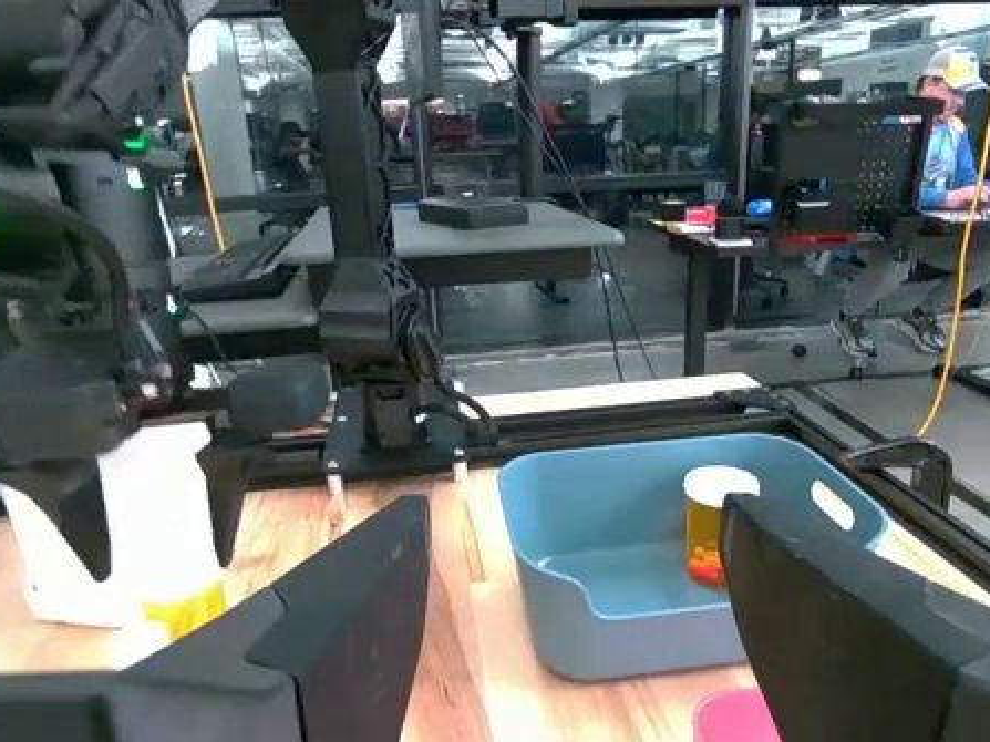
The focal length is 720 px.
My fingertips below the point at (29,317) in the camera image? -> yes
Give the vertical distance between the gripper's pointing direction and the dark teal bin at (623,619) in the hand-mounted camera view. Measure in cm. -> 17.4 centimetres down
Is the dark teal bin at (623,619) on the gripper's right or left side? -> right
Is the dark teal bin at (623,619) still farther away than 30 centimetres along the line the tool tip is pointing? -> no
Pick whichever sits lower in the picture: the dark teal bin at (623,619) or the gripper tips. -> the dark teal bin at (623,619)
